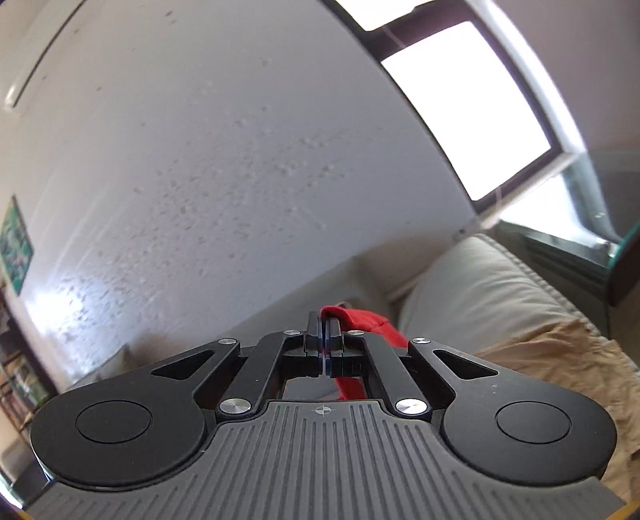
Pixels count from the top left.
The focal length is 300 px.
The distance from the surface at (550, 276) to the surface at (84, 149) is 159.3 centimetres.
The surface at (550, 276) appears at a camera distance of 60.0 centimetres.
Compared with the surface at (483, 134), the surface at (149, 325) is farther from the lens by 12.9 centimetres.
